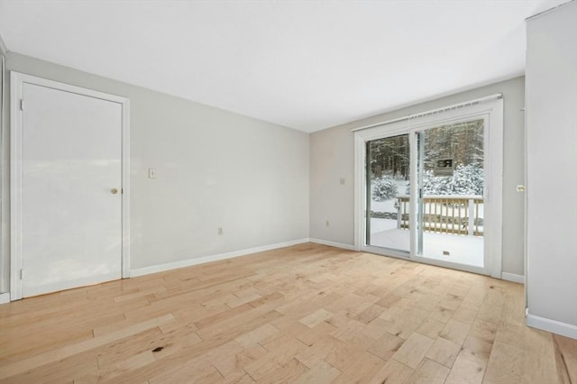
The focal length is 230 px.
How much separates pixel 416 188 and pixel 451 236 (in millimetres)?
812

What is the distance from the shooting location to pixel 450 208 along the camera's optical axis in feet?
10.6

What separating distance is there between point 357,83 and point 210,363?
2999mm

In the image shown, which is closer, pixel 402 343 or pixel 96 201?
pixel 402 343

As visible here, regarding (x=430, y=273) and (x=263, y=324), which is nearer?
(x=263, y=324)

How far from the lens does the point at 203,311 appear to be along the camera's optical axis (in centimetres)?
195

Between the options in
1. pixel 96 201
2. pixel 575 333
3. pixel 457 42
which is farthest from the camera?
pixel 96 201

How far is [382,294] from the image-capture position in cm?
228

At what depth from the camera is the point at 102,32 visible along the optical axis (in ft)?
6.18

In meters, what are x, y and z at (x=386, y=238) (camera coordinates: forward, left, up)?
(3.98, -1.69, -0.80)

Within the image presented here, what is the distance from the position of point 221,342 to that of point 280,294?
33.1 inches

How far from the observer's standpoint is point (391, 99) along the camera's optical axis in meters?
3.23

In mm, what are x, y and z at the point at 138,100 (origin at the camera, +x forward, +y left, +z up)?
(2822, 1842, 1123)

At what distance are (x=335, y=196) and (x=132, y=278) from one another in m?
3.39

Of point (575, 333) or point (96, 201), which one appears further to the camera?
point (96, 201)

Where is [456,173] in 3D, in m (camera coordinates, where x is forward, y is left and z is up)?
(3.10, -2.27, 0.25)

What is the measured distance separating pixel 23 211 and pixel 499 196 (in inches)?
198

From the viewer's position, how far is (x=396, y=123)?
3623 millimetres

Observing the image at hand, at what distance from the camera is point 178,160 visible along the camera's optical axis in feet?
10.3

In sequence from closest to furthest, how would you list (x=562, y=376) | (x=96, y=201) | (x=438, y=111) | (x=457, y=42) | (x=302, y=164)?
(x=562, y=376) → (x=457, y=42) → (x=96, y=201) → (x=438, y=111) → (x=302, y=164)

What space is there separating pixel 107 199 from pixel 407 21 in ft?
11.1

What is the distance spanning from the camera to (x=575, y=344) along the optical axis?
1.51 metres

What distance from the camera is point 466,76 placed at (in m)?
2.59
